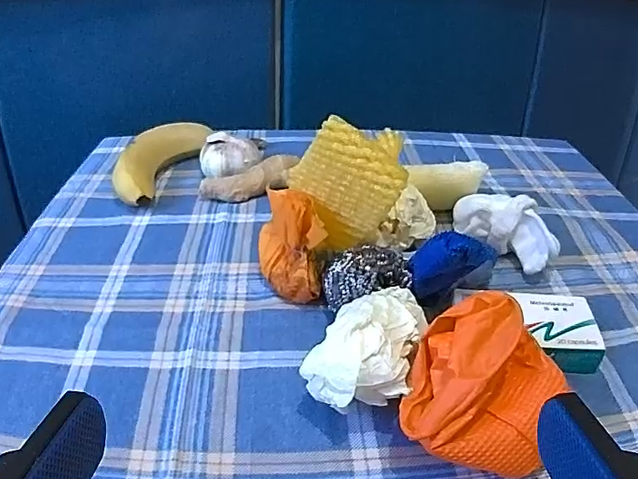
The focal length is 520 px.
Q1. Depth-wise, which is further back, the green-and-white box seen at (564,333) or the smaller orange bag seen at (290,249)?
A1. the smaller orange bag

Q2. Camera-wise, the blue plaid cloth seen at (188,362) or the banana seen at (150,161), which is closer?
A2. the blue plaid cloth

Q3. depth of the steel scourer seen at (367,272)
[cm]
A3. 27.6 centimetres

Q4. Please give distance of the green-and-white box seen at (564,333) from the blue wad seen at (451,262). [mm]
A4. 82 millimetres

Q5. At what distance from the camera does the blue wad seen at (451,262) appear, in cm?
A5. 27.1 centimetres

